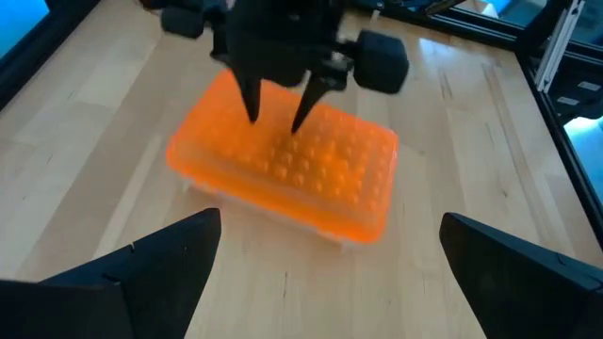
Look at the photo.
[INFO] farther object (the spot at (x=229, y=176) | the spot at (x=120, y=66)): the spot at (x=120, y=66)
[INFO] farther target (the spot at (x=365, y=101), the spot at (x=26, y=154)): the spot at (x=365, y=101)
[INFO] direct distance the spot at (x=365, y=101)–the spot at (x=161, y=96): 26.8 centimeters
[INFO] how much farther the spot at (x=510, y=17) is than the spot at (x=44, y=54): 26.6 centimeters
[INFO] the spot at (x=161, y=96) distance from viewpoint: 36.4 centimeters
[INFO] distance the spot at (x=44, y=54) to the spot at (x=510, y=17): 79.5 centimeters
